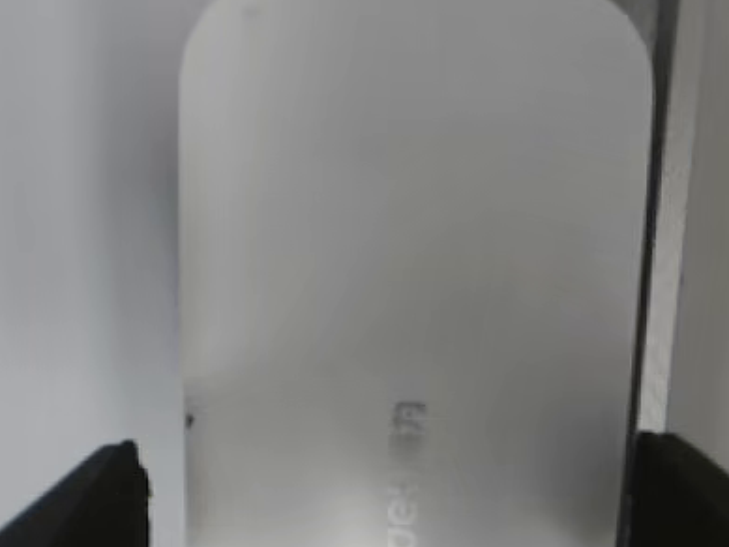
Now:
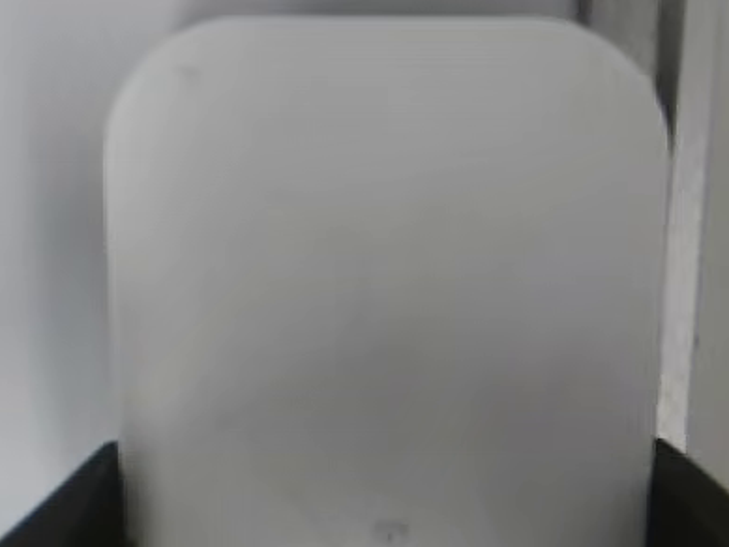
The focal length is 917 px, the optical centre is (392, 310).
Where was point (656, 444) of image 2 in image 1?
on the gripper
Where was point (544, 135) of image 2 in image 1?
[559, 76]
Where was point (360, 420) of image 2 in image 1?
[389, 316]
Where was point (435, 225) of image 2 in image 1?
[462, 150]
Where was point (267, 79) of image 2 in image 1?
[325, 17]
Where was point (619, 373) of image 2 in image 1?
[614, 286]
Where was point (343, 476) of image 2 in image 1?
[372, 365]
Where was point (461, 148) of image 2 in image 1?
[488, 84]
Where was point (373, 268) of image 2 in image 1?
[407, 185]
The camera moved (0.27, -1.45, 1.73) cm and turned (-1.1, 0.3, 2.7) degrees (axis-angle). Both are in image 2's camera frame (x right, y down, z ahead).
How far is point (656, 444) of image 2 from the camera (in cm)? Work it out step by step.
In image 1: it moves with the camera, so can't triangulate
Depth ≈ 11.2 cm
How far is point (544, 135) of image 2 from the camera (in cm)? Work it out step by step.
In image 1: (559, 76)
Lens distortion: small
With the camera's turn undone = (559, 76) rotated by (1.1, -0.3, -2.7) degrees = (543, 50)
Parallax in y = 50 − 135 = -85 px
Pixels from centre = 50 − 310 = -260 px
Depth = (focal length × move down − pixels from centre × move ahead) ÷ parallax = (917 × (-1.45) − (-260) × 1.73) ÷ (-85) = (-1329.65 − (-449.8)) ÷ (-85) = -879.85 ÷ (-85) = 10.4 cm
